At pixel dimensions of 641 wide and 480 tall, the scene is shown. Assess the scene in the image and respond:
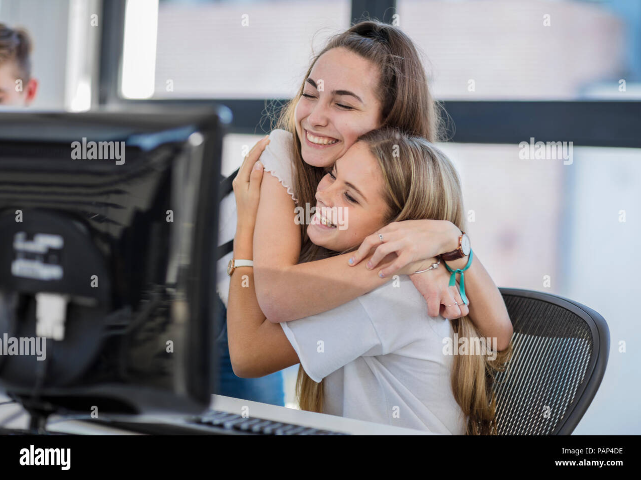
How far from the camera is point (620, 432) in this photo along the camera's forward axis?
2210 millimetres

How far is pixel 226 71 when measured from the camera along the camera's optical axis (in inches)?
118

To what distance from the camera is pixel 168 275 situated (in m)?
0.71

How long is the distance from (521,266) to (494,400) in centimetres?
129

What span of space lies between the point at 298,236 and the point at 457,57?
4.97 feet

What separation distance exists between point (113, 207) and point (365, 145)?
72 centimetres

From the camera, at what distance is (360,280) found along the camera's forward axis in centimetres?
120

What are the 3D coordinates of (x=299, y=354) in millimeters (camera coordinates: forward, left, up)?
(1171, 41, -225)

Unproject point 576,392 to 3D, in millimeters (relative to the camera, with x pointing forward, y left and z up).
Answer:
(1157, -496, -297)

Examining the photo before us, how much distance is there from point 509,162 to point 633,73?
53 cm

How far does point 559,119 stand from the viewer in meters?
2.20

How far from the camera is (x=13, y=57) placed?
7.51 ft

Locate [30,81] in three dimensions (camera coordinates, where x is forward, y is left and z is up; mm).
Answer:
(2373, 1150, 632)

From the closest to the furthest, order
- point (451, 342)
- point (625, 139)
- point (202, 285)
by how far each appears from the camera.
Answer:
point (202, 285) → point (451, 342) → point (625, 139)

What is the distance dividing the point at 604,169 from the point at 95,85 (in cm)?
256

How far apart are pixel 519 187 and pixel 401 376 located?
144 centimetres

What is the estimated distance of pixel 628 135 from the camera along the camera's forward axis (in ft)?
6.86

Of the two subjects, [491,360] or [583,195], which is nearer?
[491,360]

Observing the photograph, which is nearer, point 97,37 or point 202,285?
point 202,285

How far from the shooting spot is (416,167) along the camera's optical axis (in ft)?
4.18

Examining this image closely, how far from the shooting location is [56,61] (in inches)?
127

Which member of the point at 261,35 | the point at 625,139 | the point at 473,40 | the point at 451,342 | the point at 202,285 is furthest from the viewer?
the point at 261,35

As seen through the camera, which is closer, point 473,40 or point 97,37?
point 473,40
